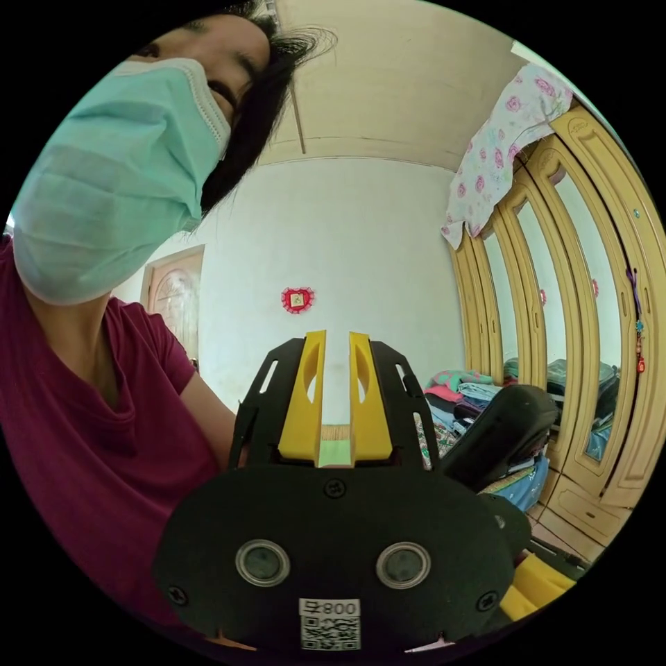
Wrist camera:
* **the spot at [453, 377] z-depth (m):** 1.4
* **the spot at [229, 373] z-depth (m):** 2.1
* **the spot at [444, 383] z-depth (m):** 1.5
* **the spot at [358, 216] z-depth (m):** 2.2
